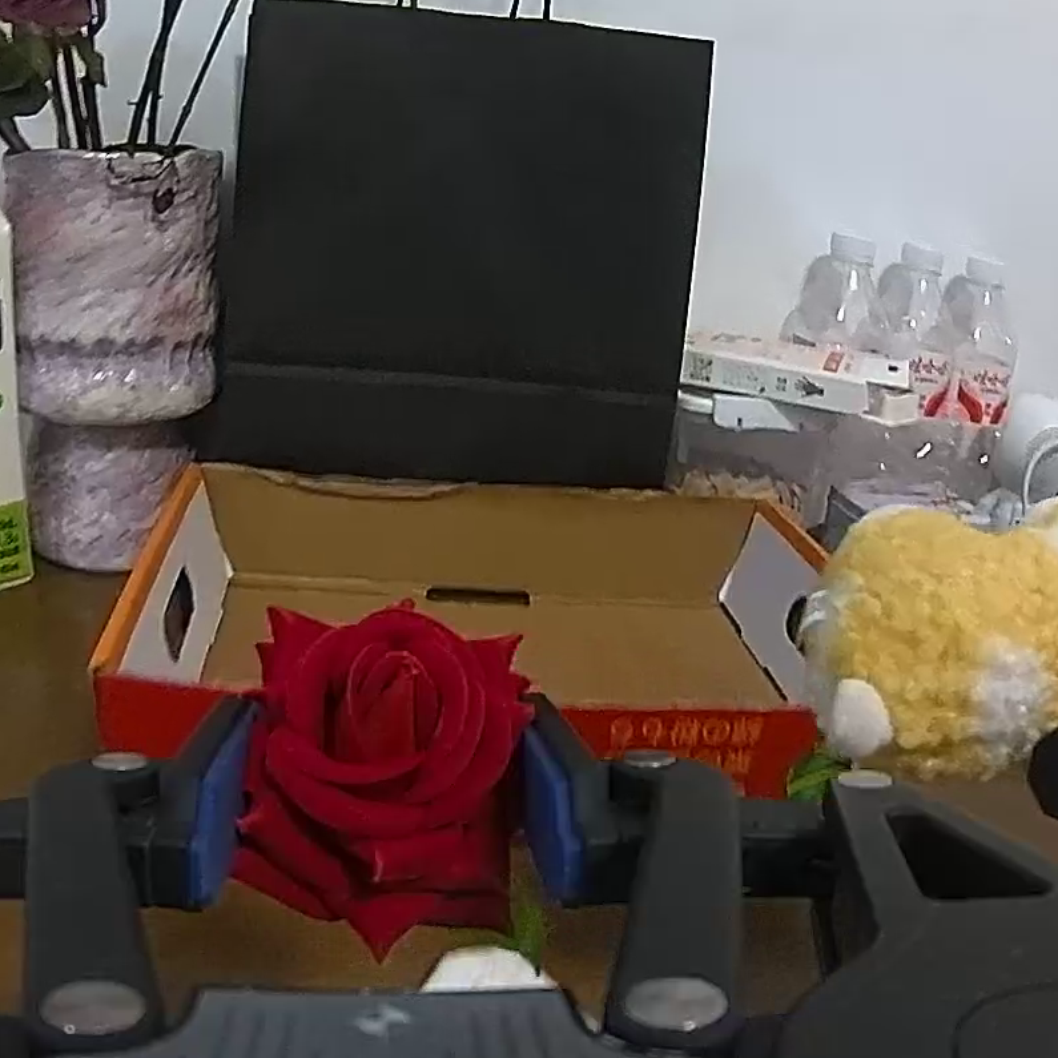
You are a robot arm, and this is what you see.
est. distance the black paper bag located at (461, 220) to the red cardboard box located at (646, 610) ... 9.6 inches
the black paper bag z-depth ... 20.2 inches
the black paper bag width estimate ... 9.8 inches
